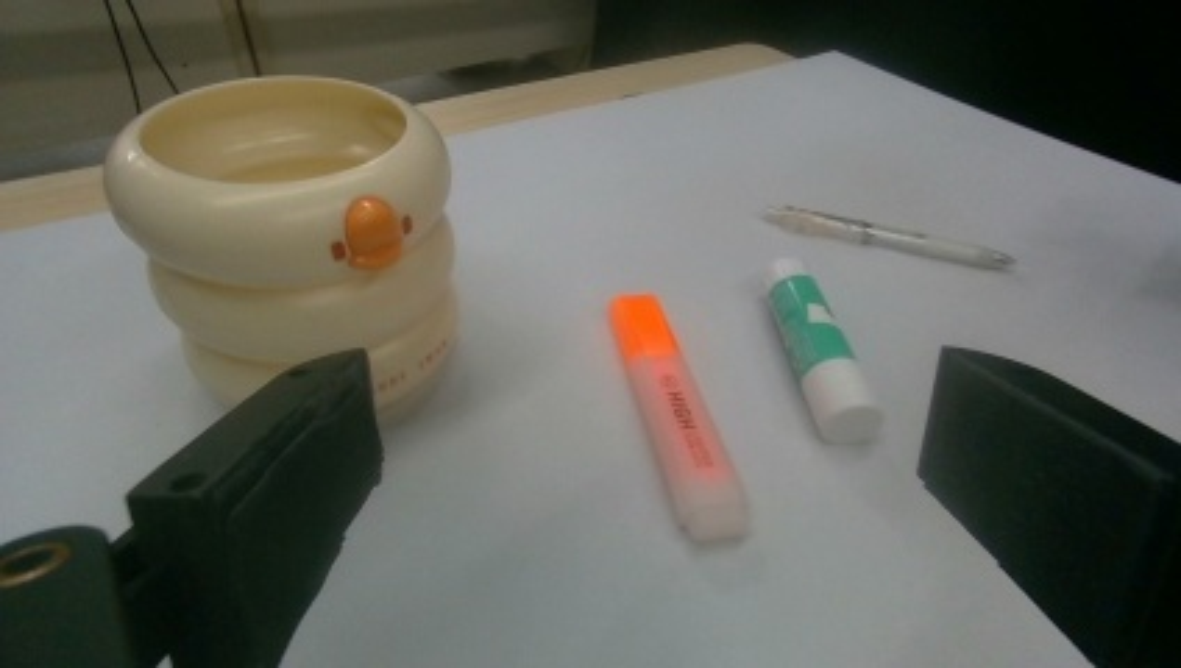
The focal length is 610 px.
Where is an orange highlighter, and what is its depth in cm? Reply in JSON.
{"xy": [703, 482], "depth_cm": 21.2}
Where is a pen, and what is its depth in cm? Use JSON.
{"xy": [806, 221], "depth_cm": 36.1}
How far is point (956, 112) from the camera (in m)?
0.537
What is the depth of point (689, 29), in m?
1.373
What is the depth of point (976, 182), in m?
0.440
